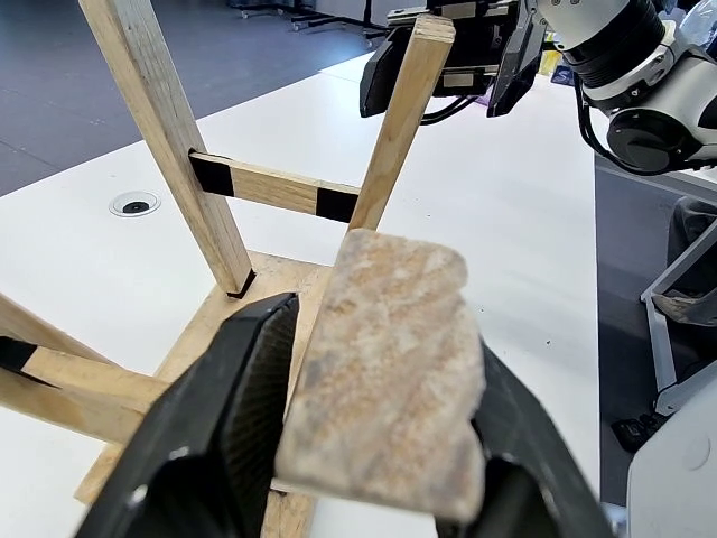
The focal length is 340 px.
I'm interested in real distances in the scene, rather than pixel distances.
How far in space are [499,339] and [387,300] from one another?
0.300m

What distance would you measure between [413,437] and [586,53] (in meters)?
0.319

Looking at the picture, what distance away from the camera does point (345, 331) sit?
66mm

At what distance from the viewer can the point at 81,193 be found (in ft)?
1.375

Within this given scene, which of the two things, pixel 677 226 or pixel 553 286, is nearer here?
pixel 553 286

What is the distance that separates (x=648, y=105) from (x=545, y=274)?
0.622 feet

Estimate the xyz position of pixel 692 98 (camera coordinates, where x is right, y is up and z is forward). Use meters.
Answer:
(0.247, 0.138, 0.245)

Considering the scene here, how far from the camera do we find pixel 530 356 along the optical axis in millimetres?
319

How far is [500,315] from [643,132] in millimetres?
190

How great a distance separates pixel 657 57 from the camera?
0.242m

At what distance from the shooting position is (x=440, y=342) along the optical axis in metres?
0.060

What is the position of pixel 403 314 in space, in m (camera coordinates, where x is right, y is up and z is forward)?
(0.008, -0.005, 0.062)

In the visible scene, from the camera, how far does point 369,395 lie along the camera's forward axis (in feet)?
0.211

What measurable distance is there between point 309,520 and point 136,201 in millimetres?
411

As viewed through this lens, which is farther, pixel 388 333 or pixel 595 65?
pixel 595 65

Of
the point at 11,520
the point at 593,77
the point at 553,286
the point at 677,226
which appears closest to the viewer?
the point at 11,520

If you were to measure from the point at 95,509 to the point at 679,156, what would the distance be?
15.60 inches

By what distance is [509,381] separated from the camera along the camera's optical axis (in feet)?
0.199

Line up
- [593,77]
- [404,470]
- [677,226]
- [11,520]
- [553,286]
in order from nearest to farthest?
[404,470]
[11,520]
[593,77]
[553,286]
[677,226]

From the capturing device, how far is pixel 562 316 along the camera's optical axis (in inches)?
14.06

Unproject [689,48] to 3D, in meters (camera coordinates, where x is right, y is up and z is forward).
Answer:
(0.251, 0.180, 0.249)

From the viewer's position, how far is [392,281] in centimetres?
6.7

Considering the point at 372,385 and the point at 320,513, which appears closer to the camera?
the point at 372,385
